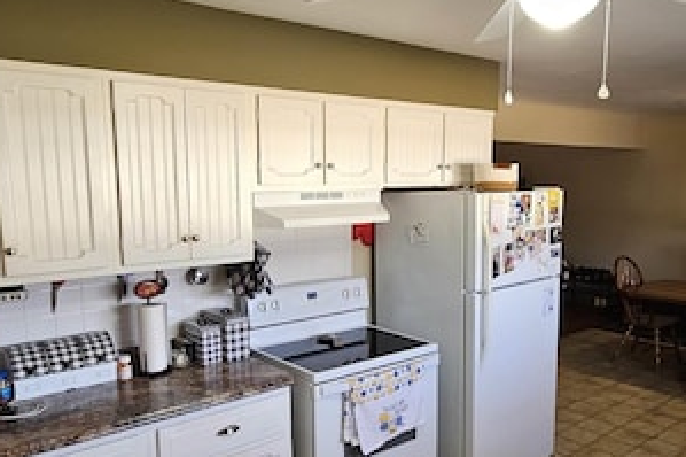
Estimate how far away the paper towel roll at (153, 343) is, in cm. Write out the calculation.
Opposite edges: (150, 301), (156, 375)
Real size: about 31.4 cm
Size in the image = sqrt((156 - 150)^2 + (375 - 301)^2) = 74 px
Focal length: about 620 px
Distance = focal length * real size / size in the image = 620 * 31.4 / 74 = 263.1 cm
